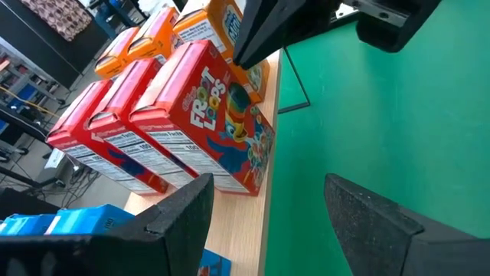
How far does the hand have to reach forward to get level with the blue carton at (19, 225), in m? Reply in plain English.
Along the gripper's pointing direction, the blue carton at (19, 225) lies ahead of the fingertips by 0.022 meters.
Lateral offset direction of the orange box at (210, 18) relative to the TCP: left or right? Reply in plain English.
Measured against the claw, the orange box at (210, 18) lies left.
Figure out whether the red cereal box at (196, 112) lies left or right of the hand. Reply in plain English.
In the photo, the red cereal box at (196, 112) is found to the left of the gripper.
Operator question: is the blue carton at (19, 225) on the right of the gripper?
No
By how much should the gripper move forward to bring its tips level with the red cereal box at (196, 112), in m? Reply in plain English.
Moving straight along its axis, the tool tip reaches the level of the red cereal box at (196, 112) after 0.067 meters.
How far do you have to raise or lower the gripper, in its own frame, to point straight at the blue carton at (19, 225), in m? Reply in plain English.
In gripper coordinates, the vertical correction needed to align with the blue carton at (19, 225) is 0.041 meters down.
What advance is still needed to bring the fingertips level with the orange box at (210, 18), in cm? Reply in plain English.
The forward offset of the orange box at (210, 18) from the gripper's fingertips along the gripper's axis is 15.4 centimeters.
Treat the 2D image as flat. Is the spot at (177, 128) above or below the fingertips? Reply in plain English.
In the 2D image, the spot at (177, 128) is above the fingertips.
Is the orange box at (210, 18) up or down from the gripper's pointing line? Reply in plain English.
For pointing at the orange box at (210, 18), the required vertical shift in the gripper frame is up.
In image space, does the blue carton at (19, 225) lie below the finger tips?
Yes.
